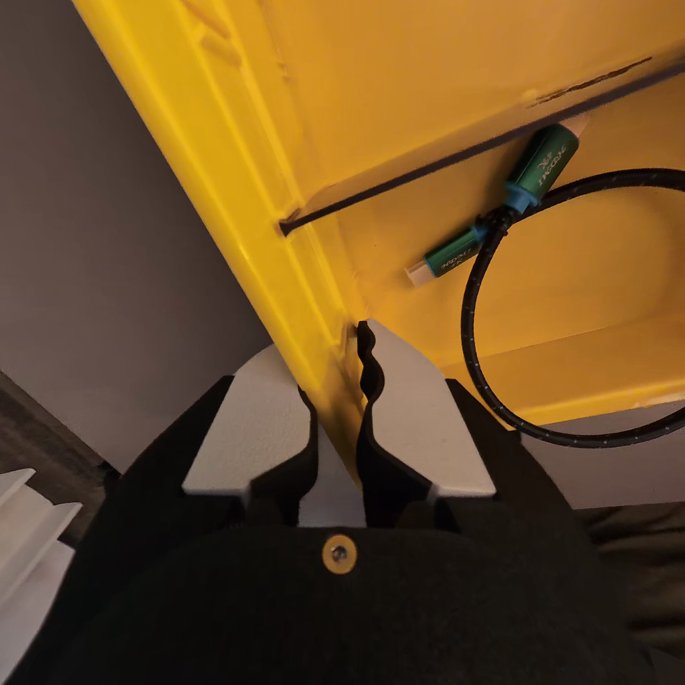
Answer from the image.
the thin yellow wall at (227, 176) compared to pixel (209, 320), nearer: the thin yellow wall at (227, 176)
pixel (301, 269) distance from viewpoint: 99 mm
farther from lens, pixel (212, 203) or pixel (402, 71): pixel (402, 71)
more remote of pixel (244, 441) and pixel (534, 148): pixel (534, 148)
est. distance pixel (212, 203) to pixel (83, 84): 137 mm
